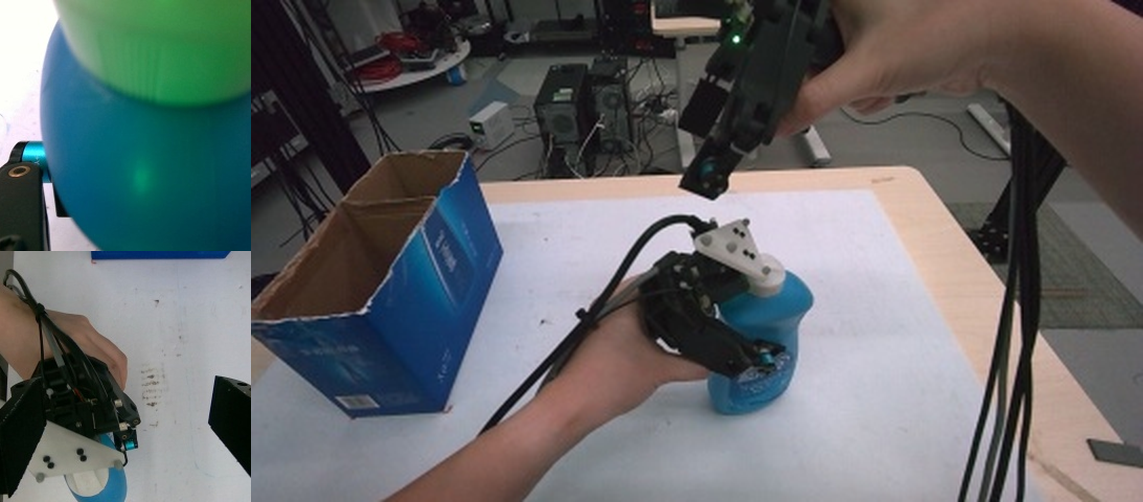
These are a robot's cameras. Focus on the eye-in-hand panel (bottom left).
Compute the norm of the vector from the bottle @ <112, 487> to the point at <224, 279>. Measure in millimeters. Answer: 407
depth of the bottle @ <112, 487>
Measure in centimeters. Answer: 18.3
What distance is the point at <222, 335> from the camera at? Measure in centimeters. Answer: 41.0
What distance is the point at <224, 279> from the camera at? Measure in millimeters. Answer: 428
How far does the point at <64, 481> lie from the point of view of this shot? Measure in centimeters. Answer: 34.8
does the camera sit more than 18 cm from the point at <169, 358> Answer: yes
